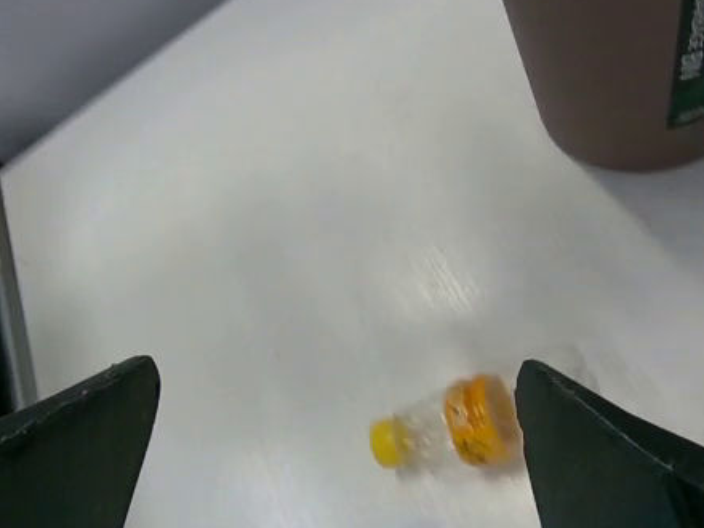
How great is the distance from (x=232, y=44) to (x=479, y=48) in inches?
11.15

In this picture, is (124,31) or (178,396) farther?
(124,31)

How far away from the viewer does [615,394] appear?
0.397 metres

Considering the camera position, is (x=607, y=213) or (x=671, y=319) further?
(x=607, y=213)

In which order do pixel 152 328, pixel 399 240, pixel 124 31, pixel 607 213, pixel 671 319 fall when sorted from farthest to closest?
pixel 124 31 > pixel 152 328 > pixel 399 240 > pixel 607 213 > pixel 671 319

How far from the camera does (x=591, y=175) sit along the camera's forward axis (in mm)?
467

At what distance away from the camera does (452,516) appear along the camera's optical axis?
1.328 ft

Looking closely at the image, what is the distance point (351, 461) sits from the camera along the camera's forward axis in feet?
1.468

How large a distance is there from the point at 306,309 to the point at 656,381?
0.265 meters

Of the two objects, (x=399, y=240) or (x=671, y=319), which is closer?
(x=671, y=319)

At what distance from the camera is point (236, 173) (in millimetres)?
612

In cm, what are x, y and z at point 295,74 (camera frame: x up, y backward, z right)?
(18.9, -63.8, -5.7)

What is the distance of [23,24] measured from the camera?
708mm

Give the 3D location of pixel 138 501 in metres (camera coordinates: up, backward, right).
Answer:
(-0.194, -0.503, -0.174)

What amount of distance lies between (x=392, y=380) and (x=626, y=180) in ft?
0.734

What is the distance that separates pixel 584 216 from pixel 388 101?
0.213 m

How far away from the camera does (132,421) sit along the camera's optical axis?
134 mm

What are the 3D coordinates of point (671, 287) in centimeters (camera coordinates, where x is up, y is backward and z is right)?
(-1.5, -41.1, 21.1)

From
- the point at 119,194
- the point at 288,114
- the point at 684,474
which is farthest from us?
the point at 119,194

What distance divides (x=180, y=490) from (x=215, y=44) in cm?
47.7

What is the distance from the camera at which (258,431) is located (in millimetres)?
487

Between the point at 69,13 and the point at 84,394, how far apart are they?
0.728 meters

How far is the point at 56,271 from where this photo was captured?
65.7cm
